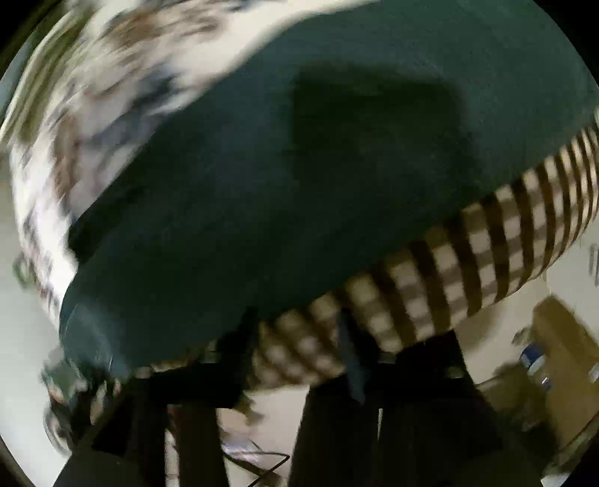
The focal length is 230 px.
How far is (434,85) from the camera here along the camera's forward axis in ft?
0.177

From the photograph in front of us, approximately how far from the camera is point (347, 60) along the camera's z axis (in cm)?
5.5

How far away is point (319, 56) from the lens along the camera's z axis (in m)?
0.056
